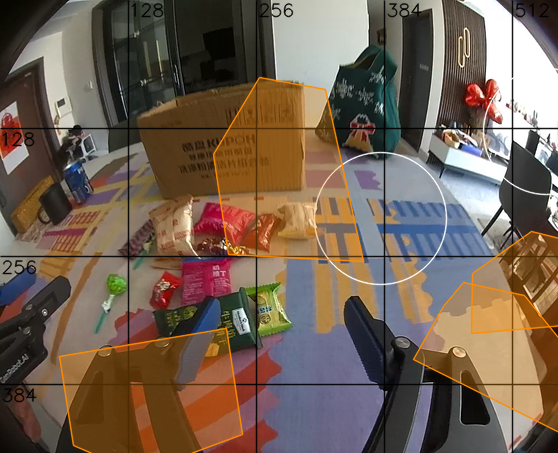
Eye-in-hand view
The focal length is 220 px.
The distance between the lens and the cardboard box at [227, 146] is 26 cm.
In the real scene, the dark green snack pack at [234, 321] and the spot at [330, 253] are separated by 12 cm, point to point.
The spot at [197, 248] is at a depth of 22 cm.
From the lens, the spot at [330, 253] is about 23 cm away.
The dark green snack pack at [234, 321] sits 16 cm from the camera.
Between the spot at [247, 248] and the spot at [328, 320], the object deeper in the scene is the spot at [247, 248].
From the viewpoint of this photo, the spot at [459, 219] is 25 cm away.
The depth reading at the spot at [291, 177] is 29 cm.
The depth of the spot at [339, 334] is 16 cm.
